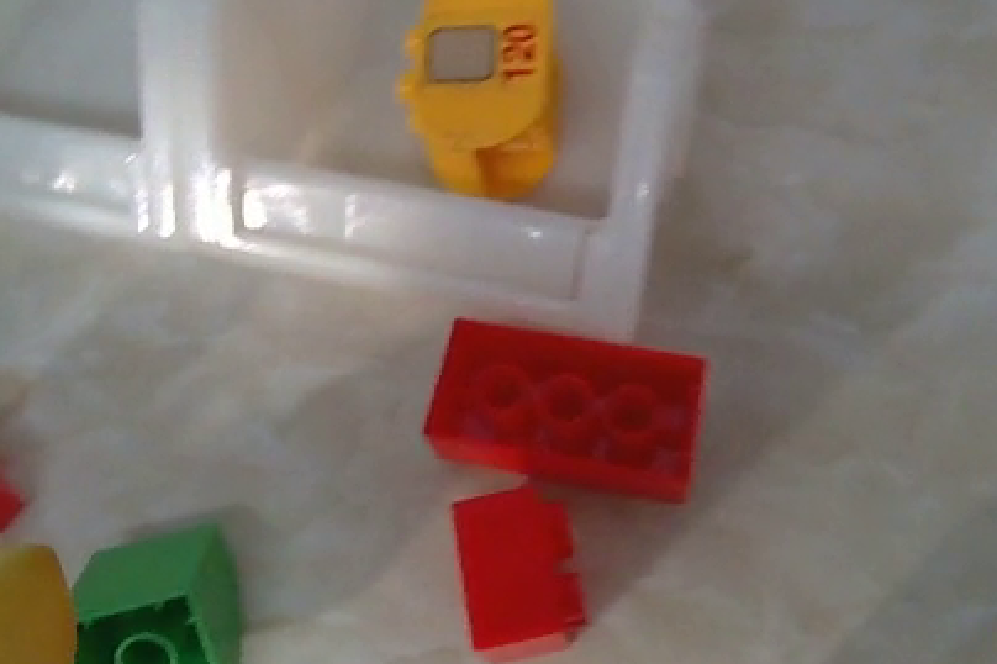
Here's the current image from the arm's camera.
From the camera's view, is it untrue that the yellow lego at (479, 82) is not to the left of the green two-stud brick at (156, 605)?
no
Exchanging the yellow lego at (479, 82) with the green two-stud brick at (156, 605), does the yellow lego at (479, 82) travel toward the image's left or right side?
left
